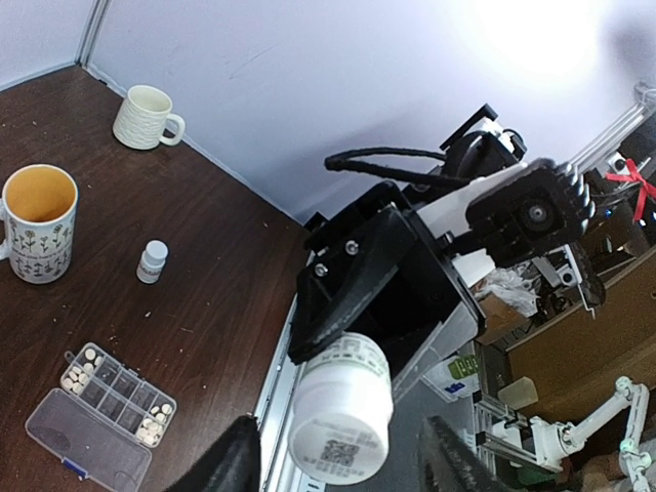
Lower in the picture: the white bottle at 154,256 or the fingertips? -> the fingertips
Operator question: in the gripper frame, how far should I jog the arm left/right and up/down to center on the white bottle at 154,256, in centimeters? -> 23.3 cm to the left, then 7.5 cm down
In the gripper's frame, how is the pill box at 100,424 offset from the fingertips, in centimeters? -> 25.4 cm to the left, then 19.2 cm down, then 11.4 cm forward
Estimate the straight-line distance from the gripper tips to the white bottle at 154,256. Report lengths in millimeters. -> 380 mm
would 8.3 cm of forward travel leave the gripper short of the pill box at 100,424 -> yep
